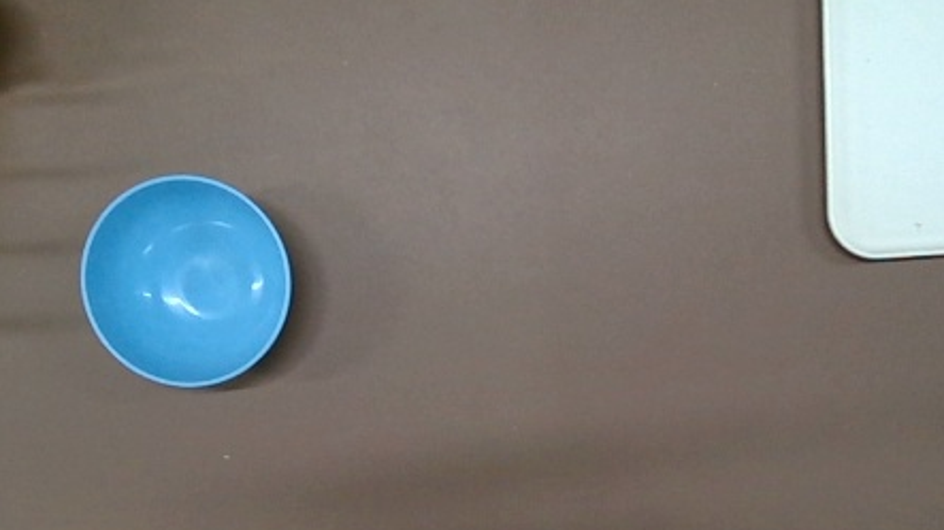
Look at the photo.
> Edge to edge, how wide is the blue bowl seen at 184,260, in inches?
Probably around 5.1 inches.
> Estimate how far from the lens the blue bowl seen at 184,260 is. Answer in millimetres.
Close to 558 millimetres.
